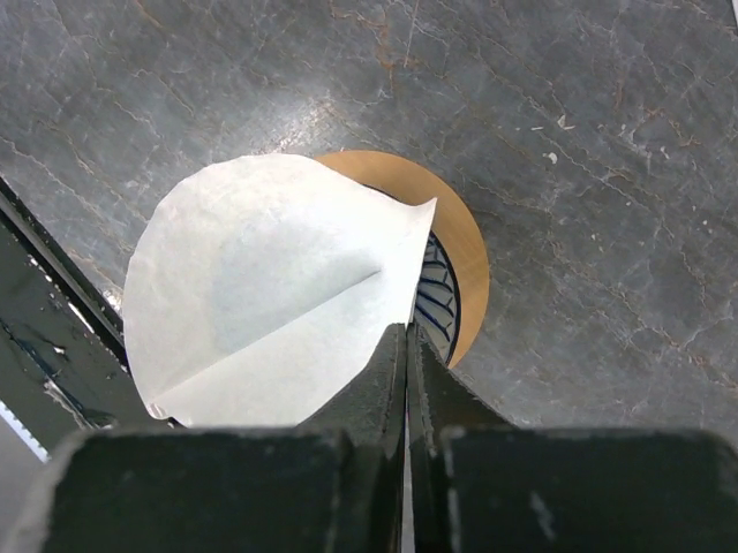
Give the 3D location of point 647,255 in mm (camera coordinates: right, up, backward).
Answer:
(202, 15, -342)

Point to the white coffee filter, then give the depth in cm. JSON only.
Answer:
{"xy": [262, 278], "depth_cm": 15.9}

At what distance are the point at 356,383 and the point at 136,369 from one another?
0.352ft

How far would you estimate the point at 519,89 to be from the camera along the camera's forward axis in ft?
1.107

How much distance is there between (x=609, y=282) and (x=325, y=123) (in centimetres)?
23.9

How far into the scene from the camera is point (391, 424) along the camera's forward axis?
0.258 ft

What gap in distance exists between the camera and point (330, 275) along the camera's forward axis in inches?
6.12

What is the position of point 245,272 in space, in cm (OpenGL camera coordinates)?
(-3.8, 0.1, -16.0)

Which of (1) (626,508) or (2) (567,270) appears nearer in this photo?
(1) (626,508)

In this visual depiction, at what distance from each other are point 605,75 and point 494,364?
223 mm

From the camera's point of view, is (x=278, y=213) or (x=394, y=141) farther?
(x=394, y=141)

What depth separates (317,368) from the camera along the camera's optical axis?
15.7 centimetres

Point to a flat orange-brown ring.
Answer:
[468,247]

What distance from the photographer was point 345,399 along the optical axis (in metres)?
0.092

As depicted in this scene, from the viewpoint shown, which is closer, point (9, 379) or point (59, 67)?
point (59, 67)

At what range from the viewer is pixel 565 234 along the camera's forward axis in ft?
1.150

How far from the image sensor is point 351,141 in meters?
0.367

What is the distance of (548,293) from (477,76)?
0.538 feet

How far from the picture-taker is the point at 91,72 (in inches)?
15.48

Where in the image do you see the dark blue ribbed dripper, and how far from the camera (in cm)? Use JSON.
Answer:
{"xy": [437, 294], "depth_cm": 18.2}
